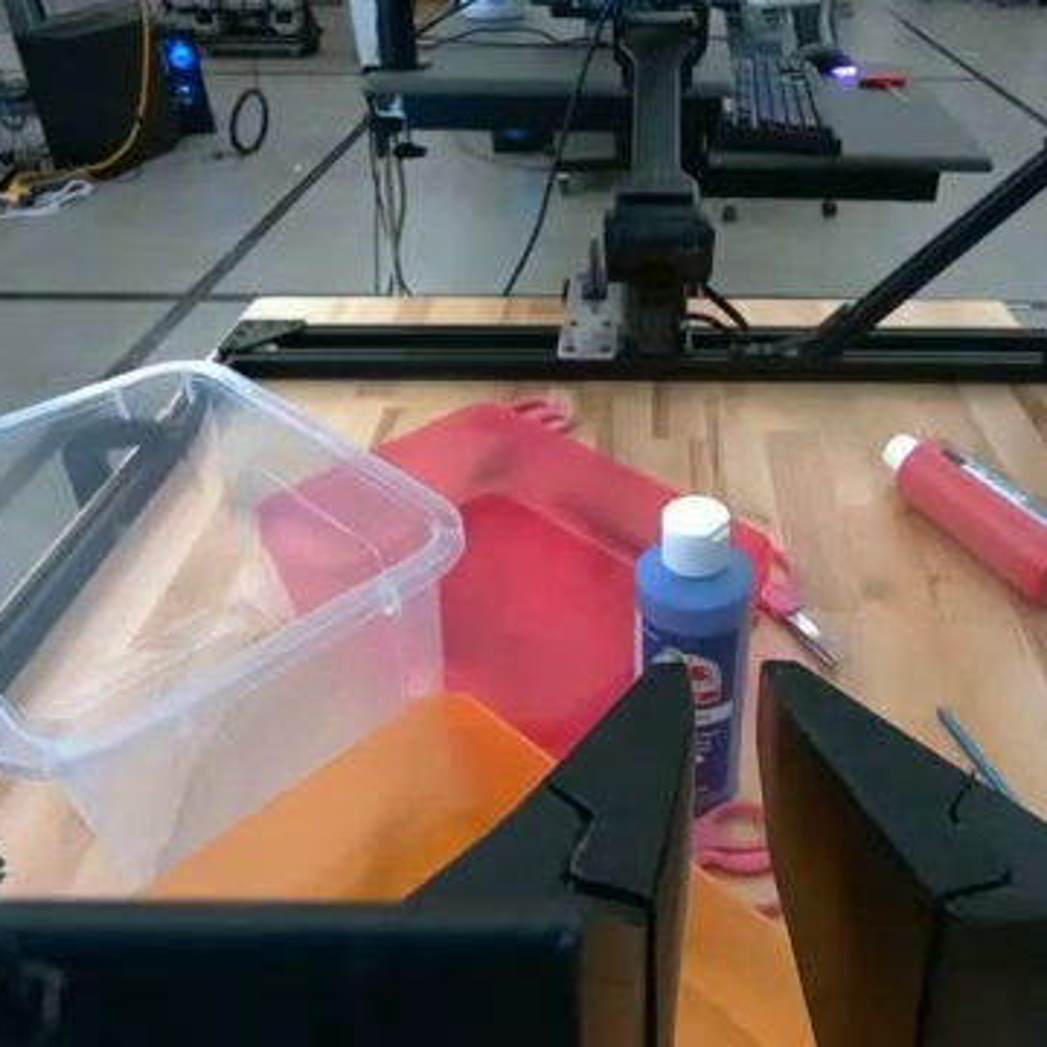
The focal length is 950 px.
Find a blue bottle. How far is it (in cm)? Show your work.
Location: (696, 571)
Edge pixels: (641, 655), (745, 655)
Size in the image = 745 - 641 = 104 px
Physical size ≈ 4.4 cm
Depth = focal length · physical size / size in the image = 950 · 4.4 / 104 = 40.2 cm
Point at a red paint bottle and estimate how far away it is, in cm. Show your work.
Location: (1031, 548)
Edge pixels: (963, 543), (1008, 483)
Size in the image = √((1008 - 963)² + (543 - 483)²) = 75 px
Physical size ≈ 4.7 cm
Depth = focal length · physical size / size in the image = 950 · 4.7 / 75 = 59.5 cm
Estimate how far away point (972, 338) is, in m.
0.852
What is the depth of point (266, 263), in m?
3.238
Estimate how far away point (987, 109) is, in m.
4.273
